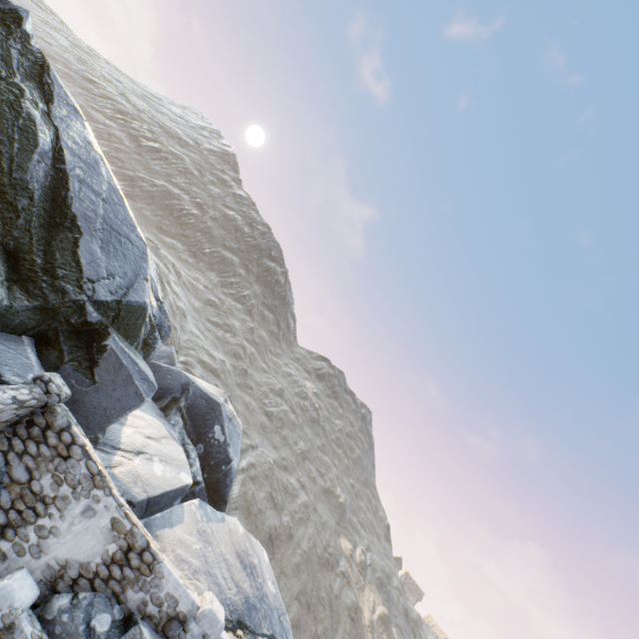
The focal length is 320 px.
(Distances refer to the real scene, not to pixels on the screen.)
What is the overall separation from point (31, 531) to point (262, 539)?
2963 cm

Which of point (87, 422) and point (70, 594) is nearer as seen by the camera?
point (70, 594)

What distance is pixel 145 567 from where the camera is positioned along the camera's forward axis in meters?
7.07

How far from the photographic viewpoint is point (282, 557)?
32938 millimetres

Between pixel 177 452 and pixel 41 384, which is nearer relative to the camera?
pixel 41 384

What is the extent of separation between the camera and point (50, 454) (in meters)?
6.90

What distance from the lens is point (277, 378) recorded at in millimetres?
72812

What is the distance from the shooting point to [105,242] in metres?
10.4

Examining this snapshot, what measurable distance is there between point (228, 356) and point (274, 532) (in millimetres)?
27434

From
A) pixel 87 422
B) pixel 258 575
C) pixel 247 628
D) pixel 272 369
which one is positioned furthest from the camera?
pixel 272 369

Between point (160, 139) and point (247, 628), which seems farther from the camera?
point (160, 139)

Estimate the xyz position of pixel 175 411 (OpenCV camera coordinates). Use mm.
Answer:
(-6960, 4456, 15414)

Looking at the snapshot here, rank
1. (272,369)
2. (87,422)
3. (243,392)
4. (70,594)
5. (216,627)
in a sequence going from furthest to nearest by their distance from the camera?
(272,369)
(243,392)
(87,422)
(216,627)
(70,594)

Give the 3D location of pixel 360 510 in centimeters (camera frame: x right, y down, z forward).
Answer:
(961, 4436, 7412)

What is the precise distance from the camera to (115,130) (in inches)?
2665

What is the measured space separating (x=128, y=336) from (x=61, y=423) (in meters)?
5.49

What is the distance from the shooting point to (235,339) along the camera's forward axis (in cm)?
5925

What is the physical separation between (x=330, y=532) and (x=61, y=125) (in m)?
55.9

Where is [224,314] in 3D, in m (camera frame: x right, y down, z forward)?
(-18.56, -1.07, 62.19)

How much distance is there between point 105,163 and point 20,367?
7446 mm

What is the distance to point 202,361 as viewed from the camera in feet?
127

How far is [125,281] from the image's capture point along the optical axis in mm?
10906

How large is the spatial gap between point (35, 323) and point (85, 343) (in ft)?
4.33
